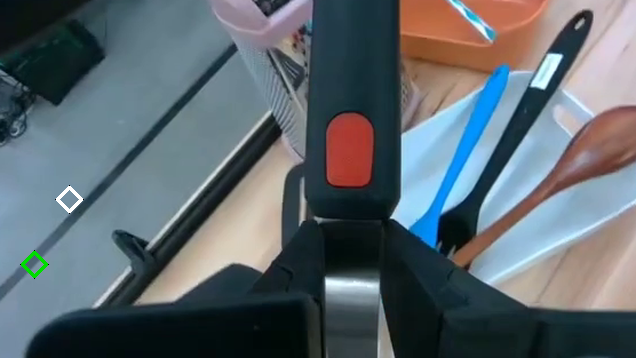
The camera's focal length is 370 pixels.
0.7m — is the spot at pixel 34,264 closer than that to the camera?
No
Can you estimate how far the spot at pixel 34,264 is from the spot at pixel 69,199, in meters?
Approx. 0.34m
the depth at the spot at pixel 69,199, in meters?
Approx. 1.95m
